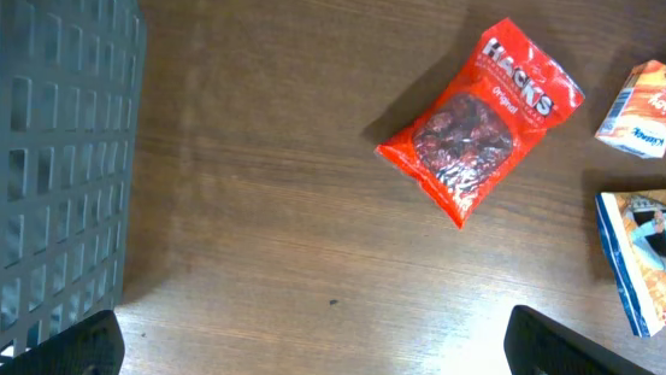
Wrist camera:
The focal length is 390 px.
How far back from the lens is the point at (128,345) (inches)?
16.0

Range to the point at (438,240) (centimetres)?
40.2

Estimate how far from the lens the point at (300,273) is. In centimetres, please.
40.2

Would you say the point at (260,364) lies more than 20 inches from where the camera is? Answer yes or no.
No

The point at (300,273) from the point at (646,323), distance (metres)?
0.324

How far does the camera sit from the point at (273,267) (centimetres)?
40.1

